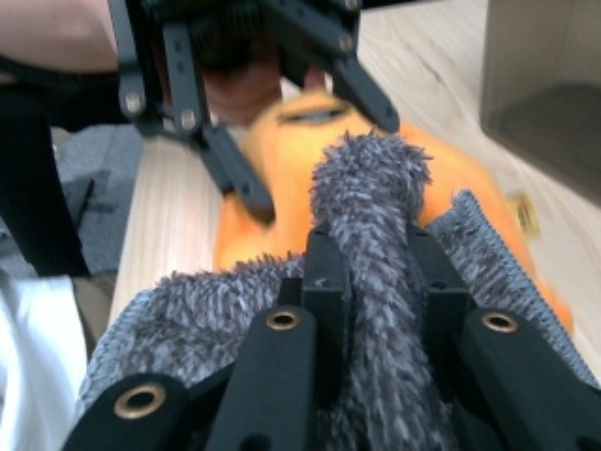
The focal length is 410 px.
[request] Please tell me whether the point at (277, 83) or the point at (359, 211) is farther from the camera.
[reply] The point at (277, 83).
[request] Is the distance from the camera to the point at (59, 62) smaller than the distance from the camera to the point at (333, 419)?
[reply] No.
[request] Range to the point at (489, 224)?
[reply] 12.0 centimetres.
[request] quick q: the point at (312, 265) farther from cam than the point at (141, 94)?
[reply] No.
[request] What's the straight distance from the point at (141, 94) over to the point at (312, 265)?
[reply] 11.6 centimetres.
